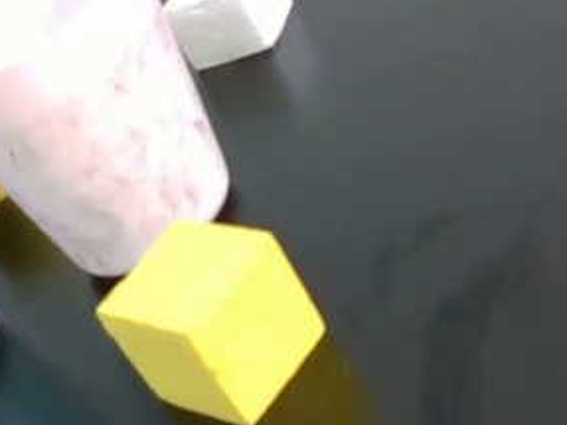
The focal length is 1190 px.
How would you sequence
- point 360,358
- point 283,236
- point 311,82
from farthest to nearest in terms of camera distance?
point 311,82, point 283,236, point 360,358

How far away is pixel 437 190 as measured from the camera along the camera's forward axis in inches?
11.18

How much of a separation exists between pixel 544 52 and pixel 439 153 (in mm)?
38

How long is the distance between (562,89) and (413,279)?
6.3cm

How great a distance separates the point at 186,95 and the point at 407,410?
0.10 metres

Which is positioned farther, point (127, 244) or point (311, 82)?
point (311, 82)

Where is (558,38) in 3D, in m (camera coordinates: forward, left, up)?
(0.309, -0.067, 0.042)

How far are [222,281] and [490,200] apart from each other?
0.07m

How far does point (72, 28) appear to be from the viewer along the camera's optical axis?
259 mm

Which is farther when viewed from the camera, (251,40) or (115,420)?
(251,40)

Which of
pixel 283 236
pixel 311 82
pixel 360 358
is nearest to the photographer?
pixel 360 358

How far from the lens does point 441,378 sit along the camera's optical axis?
23.9 centimetres

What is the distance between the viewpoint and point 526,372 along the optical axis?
0.23m

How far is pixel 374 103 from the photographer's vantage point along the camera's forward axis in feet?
1.06

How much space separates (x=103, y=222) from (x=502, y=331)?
0.10 meters

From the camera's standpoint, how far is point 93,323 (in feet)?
0.99

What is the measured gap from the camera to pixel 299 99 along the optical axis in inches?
13.40

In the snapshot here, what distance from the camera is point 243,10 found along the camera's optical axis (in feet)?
1.20

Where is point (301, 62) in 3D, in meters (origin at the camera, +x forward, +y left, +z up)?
(0.356, -0.005, 0.044)

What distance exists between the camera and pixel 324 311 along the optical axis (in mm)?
269

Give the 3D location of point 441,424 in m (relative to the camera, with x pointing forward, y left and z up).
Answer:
(0.231, -0.030, -0.041)

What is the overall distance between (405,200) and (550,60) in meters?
0.05

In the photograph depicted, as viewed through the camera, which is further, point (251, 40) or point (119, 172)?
point (251, 40)
